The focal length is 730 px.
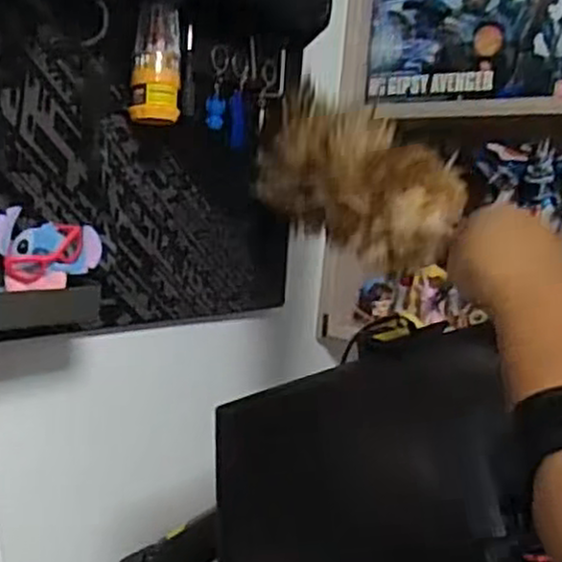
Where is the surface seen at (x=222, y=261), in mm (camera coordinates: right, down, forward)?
(-79, -23, 939)

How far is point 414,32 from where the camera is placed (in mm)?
1152

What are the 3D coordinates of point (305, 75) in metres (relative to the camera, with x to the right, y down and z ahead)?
(0.025, -0.276, 1.051)

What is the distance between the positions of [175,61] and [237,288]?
0.327 meters

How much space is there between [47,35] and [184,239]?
0.285 m

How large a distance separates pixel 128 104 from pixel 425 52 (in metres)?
0.550

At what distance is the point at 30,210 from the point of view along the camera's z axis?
2.199ft

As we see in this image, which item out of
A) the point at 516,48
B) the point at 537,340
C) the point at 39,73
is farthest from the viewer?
the point at 516,48

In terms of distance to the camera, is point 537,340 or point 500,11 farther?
point 500,11

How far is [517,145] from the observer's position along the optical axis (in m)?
1.112

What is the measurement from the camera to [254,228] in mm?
982

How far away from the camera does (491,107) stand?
1.117 m

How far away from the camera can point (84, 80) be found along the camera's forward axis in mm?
710

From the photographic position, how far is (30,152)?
0.663m

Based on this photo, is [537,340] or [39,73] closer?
[537,340]

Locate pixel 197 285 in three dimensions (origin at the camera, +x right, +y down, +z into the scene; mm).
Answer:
(-107, 7, 898)

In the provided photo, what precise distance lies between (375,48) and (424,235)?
24.14 inches

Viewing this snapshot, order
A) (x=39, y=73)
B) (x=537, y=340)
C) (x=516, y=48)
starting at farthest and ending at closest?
(x=516, y=48) > (x=39, y=73) > (x=537, y=340)

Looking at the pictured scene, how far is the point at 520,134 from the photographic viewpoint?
111.8cm

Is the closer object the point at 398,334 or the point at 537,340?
the point at 537,340

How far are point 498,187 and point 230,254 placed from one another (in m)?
0.417

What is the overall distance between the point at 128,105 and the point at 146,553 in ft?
1.692

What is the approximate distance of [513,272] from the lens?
1.525 ft
